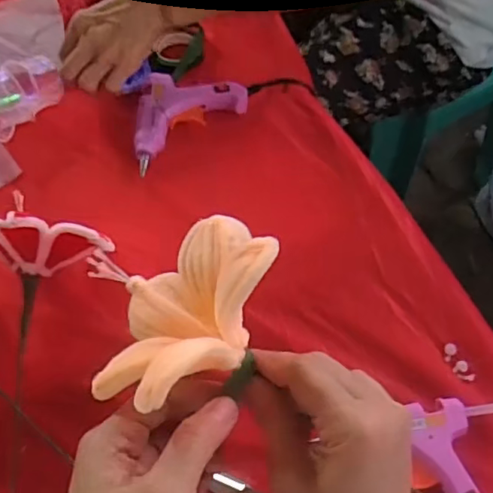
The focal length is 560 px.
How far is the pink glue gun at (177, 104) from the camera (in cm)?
57.9
